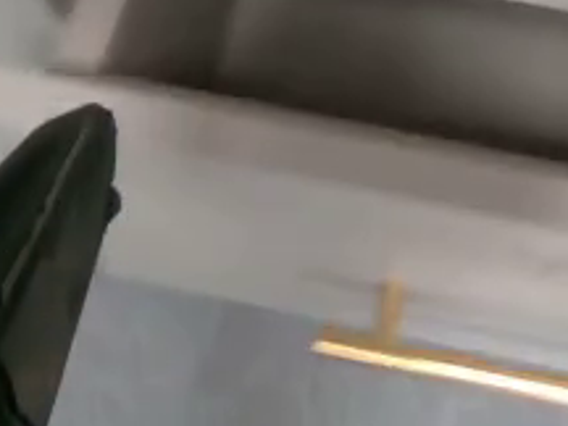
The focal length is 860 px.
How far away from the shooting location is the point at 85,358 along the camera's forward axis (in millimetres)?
808

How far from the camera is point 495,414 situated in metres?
0.741

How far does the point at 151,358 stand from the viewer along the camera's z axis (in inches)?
31.59

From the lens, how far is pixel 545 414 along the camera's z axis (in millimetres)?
735

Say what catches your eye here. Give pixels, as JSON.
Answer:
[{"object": "open drawer", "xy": [490, 72]}]
